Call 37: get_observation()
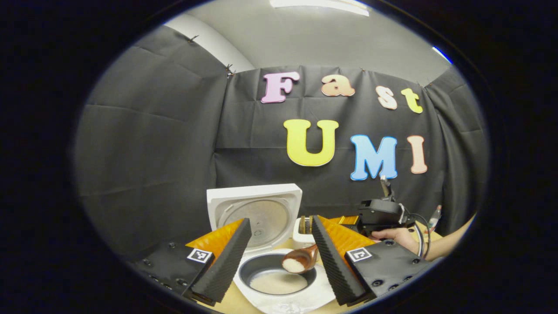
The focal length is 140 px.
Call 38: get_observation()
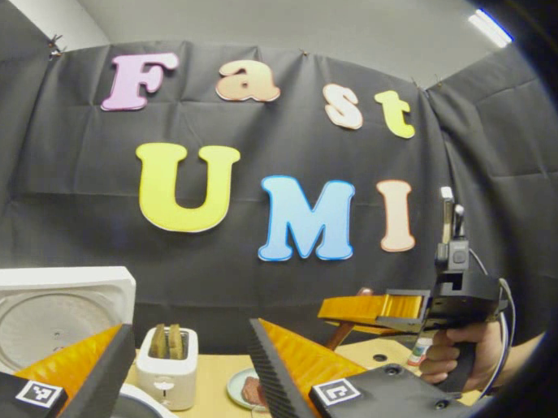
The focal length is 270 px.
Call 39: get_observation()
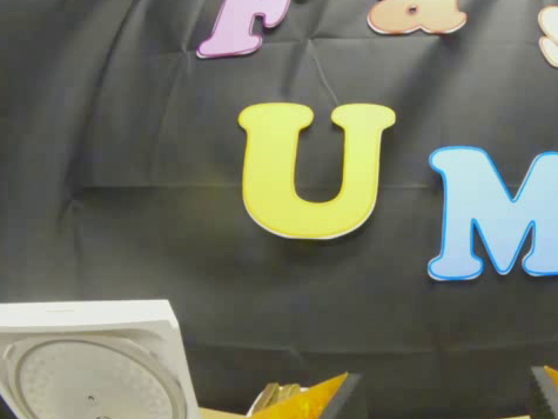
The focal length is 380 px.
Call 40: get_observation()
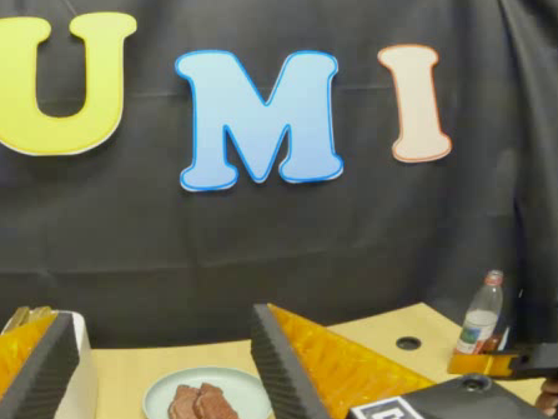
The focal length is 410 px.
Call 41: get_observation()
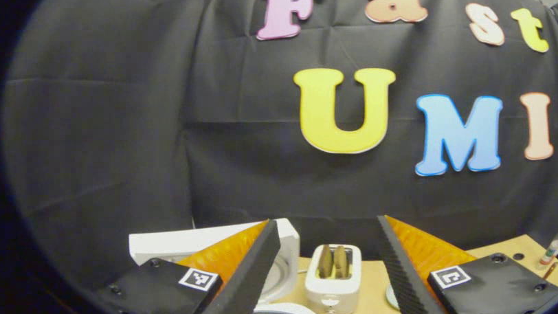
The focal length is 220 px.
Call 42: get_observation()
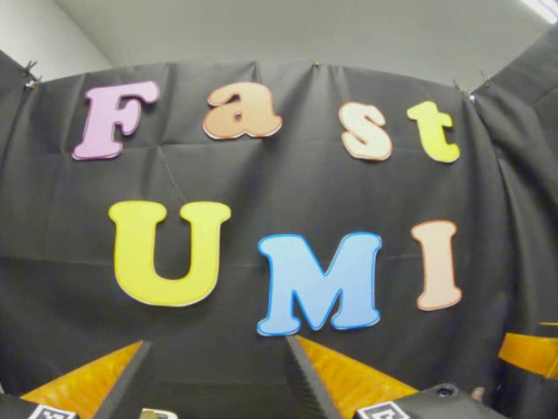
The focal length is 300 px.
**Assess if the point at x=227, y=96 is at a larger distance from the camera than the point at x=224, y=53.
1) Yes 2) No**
2)

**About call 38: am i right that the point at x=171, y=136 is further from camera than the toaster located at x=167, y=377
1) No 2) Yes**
2)

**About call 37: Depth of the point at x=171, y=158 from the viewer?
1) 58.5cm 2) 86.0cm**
1)

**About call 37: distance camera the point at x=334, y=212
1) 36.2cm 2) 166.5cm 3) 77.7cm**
3)

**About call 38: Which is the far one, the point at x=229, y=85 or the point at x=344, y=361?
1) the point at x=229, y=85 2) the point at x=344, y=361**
1)

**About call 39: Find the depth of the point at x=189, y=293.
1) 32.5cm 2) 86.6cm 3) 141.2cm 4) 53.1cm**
2)

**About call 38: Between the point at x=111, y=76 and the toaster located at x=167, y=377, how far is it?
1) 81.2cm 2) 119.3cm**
2)

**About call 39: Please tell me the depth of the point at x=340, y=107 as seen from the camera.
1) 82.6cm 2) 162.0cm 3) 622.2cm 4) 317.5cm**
1)

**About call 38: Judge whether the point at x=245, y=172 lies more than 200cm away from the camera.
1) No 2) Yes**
1)

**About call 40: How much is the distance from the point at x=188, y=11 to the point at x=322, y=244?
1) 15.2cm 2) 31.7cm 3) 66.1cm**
3)

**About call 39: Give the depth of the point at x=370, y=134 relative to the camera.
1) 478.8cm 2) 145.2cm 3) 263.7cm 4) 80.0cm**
4)

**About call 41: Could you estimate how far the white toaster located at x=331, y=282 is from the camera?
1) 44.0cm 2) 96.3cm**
1)

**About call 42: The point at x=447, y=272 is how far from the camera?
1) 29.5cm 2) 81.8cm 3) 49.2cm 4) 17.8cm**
2)

